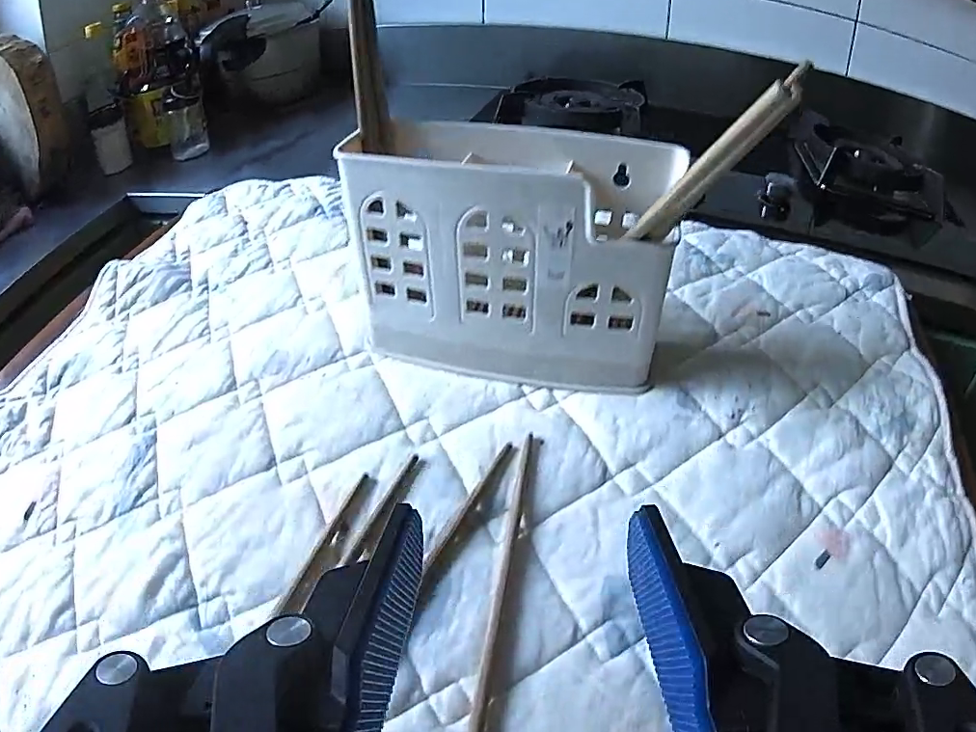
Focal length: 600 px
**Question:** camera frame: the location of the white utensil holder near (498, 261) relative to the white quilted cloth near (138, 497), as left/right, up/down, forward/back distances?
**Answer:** Right 21.6 cm, up 13.5 cm, forward 2.7 cm

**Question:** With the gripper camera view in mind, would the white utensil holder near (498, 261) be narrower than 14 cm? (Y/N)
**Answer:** N

